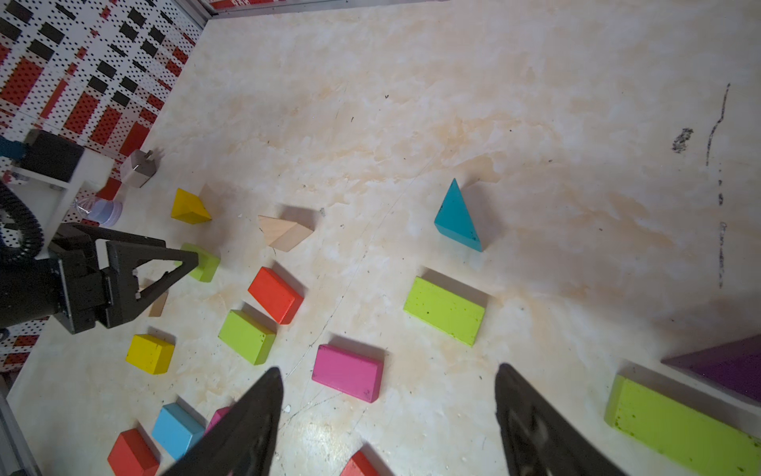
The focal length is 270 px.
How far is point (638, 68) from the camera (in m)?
0.224
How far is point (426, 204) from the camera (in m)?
0.258
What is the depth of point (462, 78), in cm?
28.3
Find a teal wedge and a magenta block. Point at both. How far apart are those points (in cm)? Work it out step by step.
Teal wedge: at (457, 218), depth ≈ 21.3 cm
Magenta block: at (348, 373), depth ≈ 22.6 cm
Gap across the image ≈ 15.1 cm
Depth gap = 22.6 - 21.3 = 1.3 cm
Distance = sqrt(gap across the image^2 + depth gap^2) = sqrt(15.1^2 + 1.3^2) = 15.2 cm
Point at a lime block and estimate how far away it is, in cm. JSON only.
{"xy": [445, 308], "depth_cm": 21.2}
